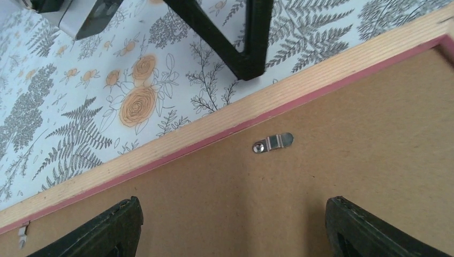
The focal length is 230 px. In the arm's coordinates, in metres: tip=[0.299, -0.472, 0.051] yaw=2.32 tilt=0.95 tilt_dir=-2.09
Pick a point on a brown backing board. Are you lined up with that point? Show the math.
Brown backing board: pixel (232, 201)
Where the gripper would land if lowered straight down: (254, 217)
Offset right in the image ~ -0.012 m
Offset up in the image ~ 0.009 m
Image right, in the arm's axes = (cos(yaw), sin(yaw)) = (cos(2.32), sin(2.32)) = (-0.681, 0.732)
Image up, in the arm's axes = (-sin(yaw), cos(yaw)) = (-0.732, -0.681)
Move = offset right * image right + offset up * image up = -0.012 * (-0.681, 0.732) + 0.009 * (-0.732, -0.681) = (0.002, -0.015) m
Target = tip + move = (0.299, -0.472) + (0.002, -0.015) = (0.301, -0.487) m
Distance to move = sqrt(0.002**2 + (-0.015)**2) = 0.015 m
Lined up (within 0.02 m)? 0.015 < 0.02, so yes
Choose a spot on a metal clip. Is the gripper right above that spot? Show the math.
Metal clip: pixel (278, 141)
Where the gripper would land if lowered straight down: (254, 217)
Offset right in the image ~ 0.016 m
Offset up in the image ~ 0.038 m
Image right, in the arm's axes = (cos(yaw), sin(yaw)) = (cos(2.32), sin(2.32)) = (-0.681, 0.732)
Image up, in the arm's axes = (-sin(yaw), cos(yaw)) = (-0.732, -0.681)
Move = offset right * image right + offset up * image up = 0.016 * (-0.681, 0.732) + 0.038 * (-0.732, -0.681) = (-0.039, -0.014) m
Target = tip + move = (0.299, -0.472) + (-0.039, -0.014) = (0.260, -0.486) m
Distance to move = sqrt((-0.039)**2 + (-0.014)**2) = 0.041 m
Lined up (within 0.02 m)? 0.041 >= 0.02, so no
